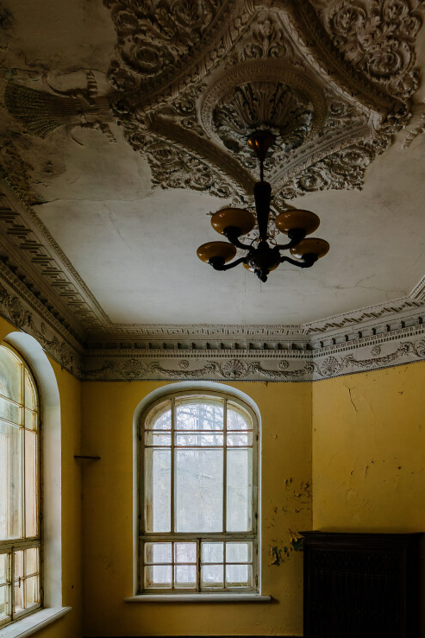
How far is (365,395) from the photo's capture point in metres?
7.25

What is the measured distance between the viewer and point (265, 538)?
757 centimetres

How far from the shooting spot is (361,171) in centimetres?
395

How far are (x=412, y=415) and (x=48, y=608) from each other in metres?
4.35

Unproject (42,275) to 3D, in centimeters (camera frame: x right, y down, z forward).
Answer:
(-154, -38, 580)

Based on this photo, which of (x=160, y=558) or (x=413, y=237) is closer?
(x=413, y=237)

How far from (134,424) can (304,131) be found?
204 inches

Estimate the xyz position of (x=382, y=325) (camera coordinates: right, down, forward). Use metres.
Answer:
(1.93, 0.09, 7.11)

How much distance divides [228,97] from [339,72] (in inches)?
21.9

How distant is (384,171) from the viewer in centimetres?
394

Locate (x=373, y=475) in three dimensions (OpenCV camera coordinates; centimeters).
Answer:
(183, 177, 700)

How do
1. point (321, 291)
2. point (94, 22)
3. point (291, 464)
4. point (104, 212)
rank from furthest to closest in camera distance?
point (291, 464) > point (321, 291) > point (104, 212) > point (94, 22)

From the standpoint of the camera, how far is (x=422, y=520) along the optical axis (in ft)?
21.3

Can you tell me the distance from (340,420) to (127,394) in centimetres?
267

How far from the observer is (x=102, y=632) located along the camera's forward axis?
290 inches

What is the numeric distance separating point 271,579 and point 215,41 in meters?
6.42

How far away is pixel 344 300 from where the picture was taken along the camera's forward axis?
6.64m

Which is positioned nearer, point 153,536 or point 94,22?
point 94,22

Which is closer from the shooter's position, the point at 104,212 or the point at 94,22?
the point at 94,22

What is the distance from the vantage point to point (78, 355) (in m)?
7.74

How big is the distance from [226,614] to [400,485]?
2.63 meters

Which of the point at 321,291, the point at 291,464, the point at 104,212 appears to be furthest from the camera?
the point at 291,464

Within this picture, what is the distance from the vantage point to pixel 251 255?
3.47 meters
